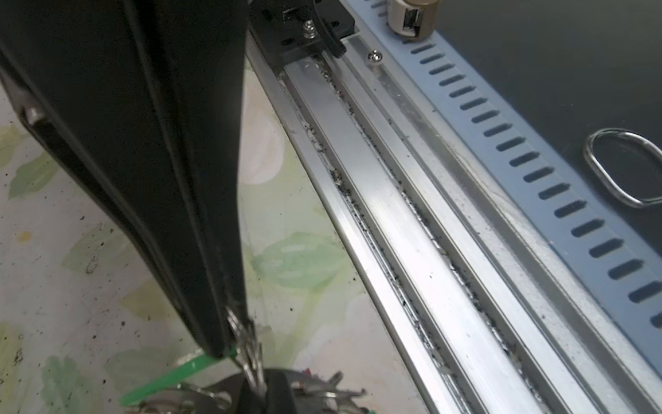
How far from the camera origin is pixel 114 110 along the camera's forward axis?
0.195ft

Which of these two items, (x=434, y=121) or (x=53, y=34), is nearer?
(x=53, y=34)

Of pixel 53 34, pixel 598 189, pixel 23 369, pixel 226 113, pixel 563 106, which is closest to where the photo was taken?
pixel 53 34

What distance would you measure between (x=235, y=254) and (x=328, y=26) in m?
0.232

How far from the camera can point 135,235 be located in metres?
0.090

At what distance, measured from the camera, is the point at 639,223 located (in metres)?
0.222

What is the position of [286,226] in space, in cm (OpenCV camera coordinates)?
(-2.7, 0.9, 21.5)

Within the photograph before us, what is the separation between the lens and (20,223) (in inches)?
8.24

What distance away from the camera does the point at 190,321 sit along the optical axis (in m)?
0.083

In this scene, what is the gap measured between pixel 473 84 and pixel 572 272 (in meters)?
0.120

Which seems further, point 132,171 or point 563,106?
point 563,106

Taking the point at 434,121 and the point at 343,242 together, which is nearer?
the point at 343,242

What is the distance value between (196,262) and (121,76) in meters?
0.036

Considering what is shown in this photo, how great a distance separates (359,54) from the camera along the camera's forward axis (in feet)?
0.908

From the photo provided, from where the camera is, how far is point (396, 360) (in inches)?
7.38

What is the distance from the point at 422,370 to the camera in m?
0.187

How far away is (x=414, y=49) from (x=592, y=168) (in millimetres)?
126

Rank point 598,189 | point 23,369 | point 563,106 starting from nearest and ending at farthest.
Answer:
point 23,369 → point 598,189 → point 563,106

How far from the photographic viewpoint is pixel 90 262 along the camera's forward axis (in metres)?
0.200

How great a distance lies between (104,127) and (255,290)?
14.8cm

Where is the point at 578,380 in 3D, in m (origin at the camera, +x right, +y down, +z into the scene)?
(0.101, 0.067, 0.188)

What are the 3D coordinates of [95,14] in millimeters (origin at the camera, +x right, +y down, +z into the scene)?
(-37, -28, 54)
